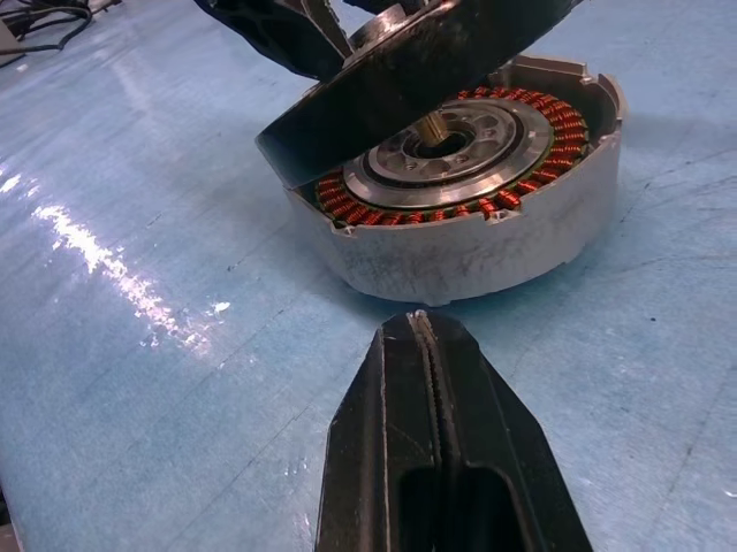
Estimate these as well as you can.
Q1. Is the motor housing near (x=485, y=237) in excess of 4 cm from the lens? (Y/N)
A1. Y

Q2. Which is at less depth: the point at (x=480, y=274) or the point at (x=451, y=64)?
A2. the point at (x=451, y=64)

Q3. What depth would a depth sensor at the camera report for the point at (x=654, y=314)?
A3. roughly 11 cm

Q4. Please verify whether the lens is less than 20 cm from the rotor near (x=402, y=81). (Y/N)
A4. Y

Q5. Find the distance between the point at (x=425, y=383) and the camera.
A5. roughly 7 cm

